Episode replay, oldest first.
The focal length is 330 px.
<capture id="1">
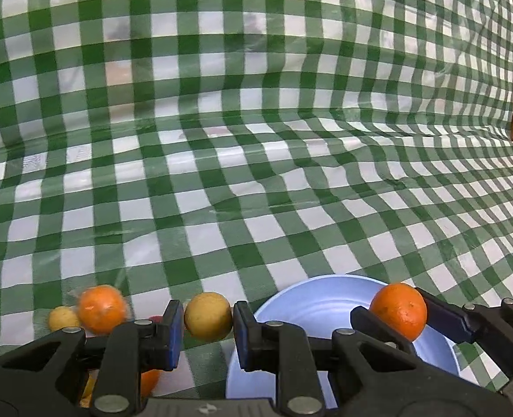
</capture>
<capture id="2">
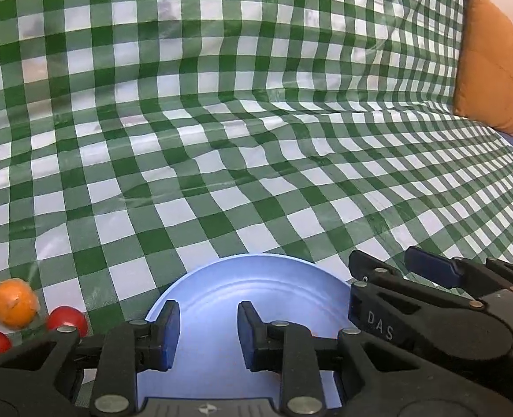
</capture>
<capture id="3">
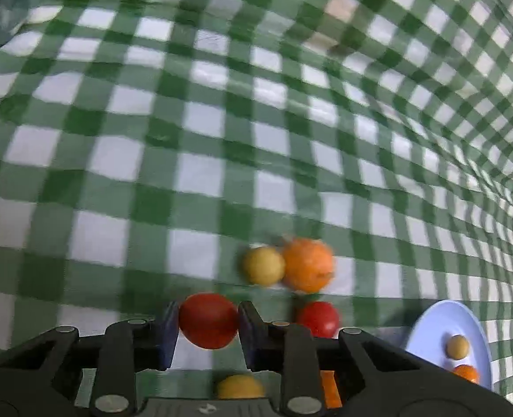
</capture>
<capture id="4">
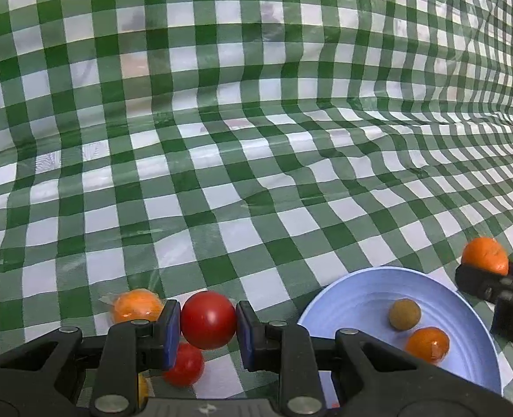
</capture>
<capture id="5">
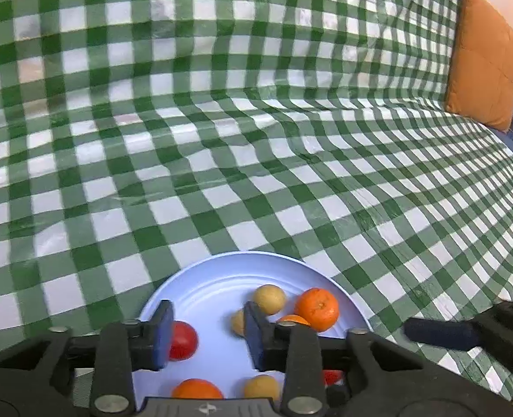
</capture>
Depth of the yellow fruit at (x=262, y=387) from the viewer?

0.207 meters

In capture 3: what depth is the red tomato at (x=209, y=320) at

0.138 meters

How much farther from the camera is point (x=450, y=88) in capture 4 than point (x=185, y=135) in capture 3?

0.325 meters

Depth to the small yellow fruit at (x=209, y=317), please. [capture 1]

0.134 meters

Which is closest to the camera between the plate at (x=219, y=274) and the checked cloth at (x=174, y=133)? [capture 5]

The plate

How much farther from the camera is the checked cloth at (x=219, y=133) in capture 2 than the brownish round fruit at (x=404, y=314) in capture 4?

0.178 meters

